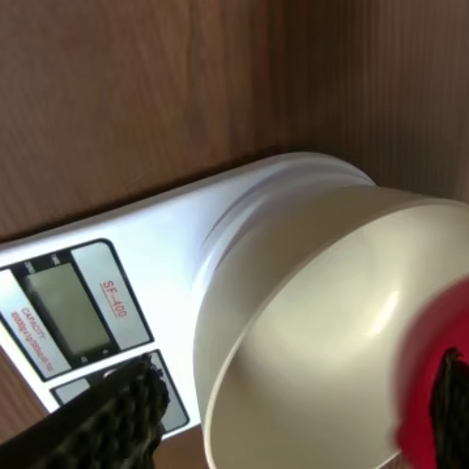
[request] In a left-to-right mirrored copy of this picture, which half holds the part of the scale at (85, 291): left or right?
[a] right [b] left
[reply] a
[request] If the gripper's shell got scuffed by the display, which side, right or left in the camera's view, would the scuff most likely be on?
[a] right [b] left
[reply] b
